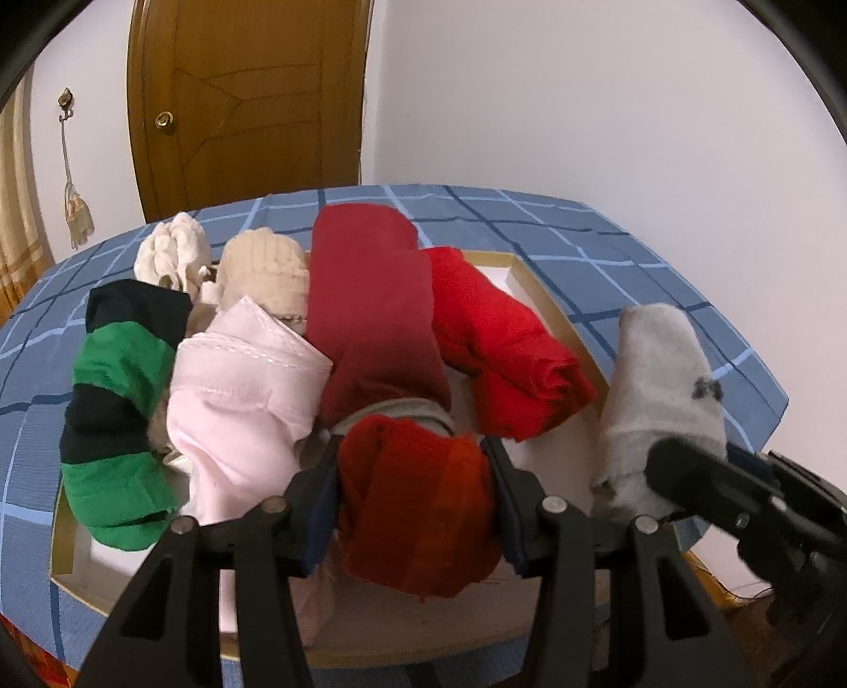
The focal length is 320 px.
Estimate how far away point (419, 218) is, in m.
0.383
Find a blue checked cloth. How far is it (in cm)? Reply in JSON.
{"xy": [595, 268], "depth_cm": 34.4}
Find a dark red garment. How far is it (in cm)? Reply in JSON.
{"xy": [369, 321], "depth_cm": 14.6}
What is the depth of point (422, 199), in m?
0.440
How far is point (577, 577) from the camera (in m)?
0.051
